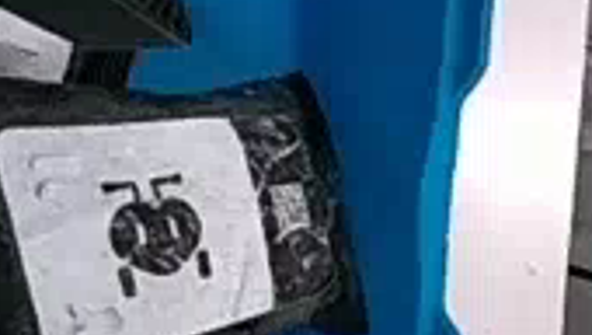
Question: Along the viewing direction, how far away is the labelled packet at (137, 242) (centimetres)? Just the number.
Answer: 19.5

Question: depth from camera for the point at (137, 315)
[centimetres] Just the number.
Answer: 19.1

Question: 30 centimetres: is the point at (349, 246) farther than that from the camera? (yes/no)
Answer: no

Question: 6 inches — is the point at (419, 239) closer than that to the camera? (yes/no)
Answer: no

